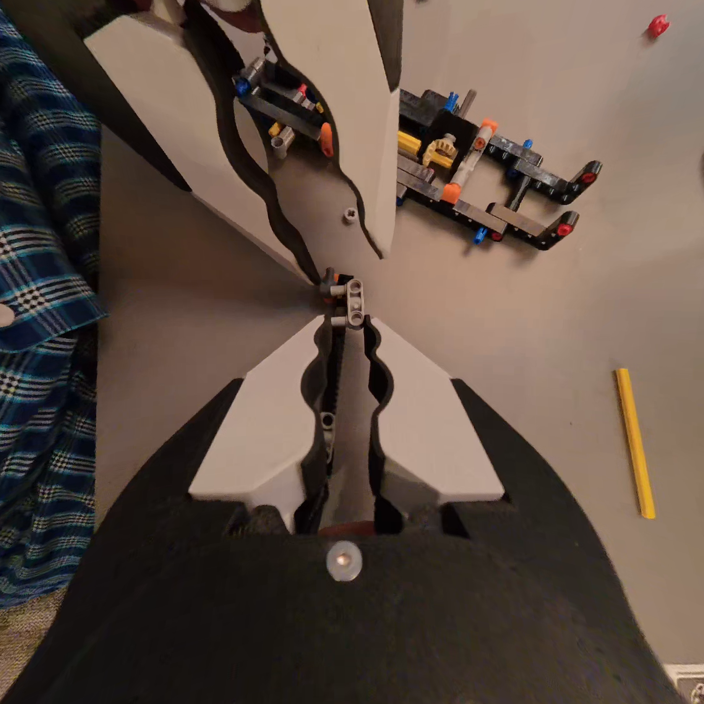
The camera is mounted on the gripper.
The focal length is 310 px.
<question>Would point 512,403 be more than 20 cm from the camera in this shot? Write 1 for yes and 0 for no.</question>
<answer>0</answer>
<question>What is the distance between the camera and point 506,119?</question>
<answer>around 18.4 cm</answer>
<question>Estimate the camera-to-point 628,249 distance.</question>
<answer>around 17.3 cm</answer>
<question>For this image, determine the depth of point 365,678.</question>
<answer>around 3.9 cm</answer>
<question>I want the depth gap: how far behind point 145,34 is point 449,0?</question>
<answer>around 11.8 cm</answer>
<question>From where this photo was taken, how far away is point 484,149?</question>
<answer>around 17.7 cm</answer>
